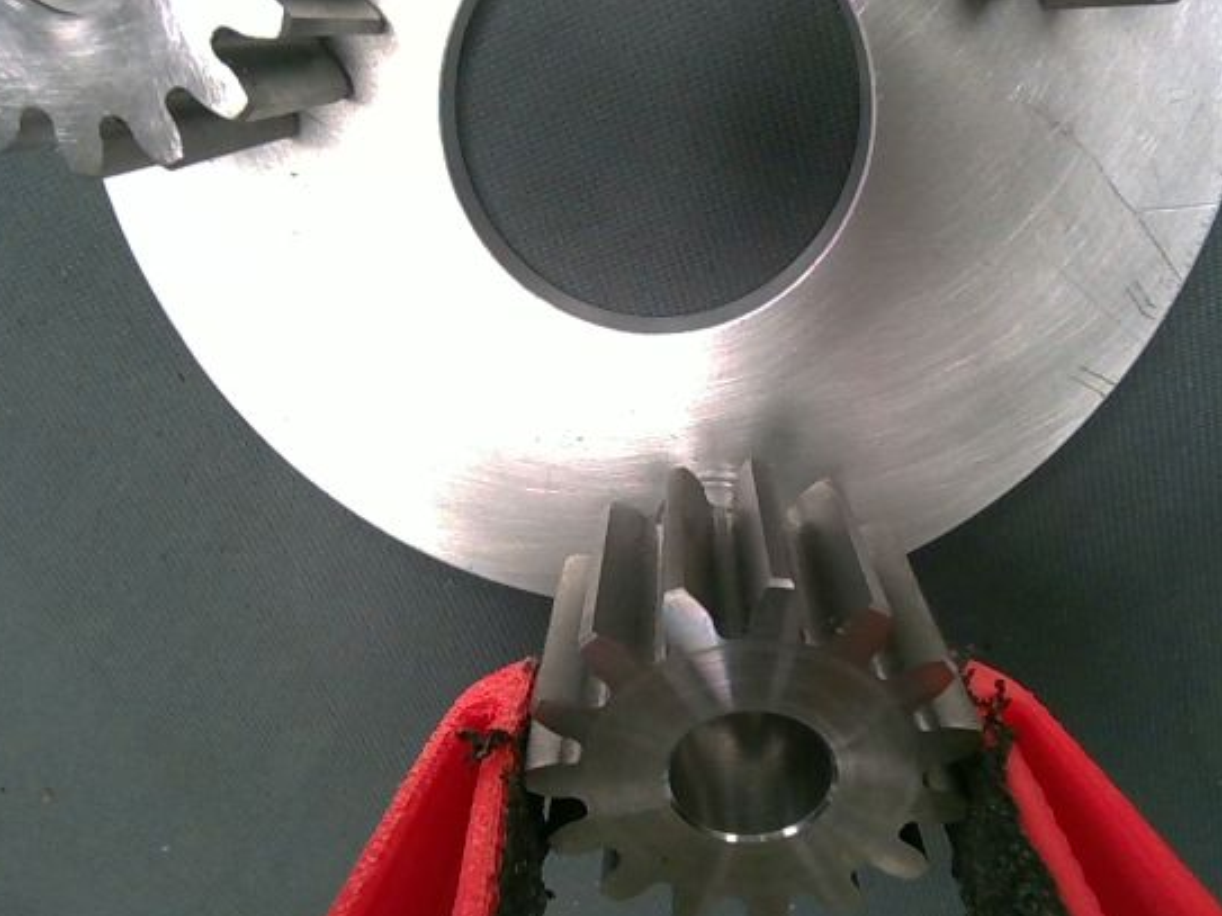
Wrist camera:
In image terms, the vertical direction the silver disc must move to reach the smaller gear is down.
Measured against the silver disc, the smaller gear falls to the left in the image.
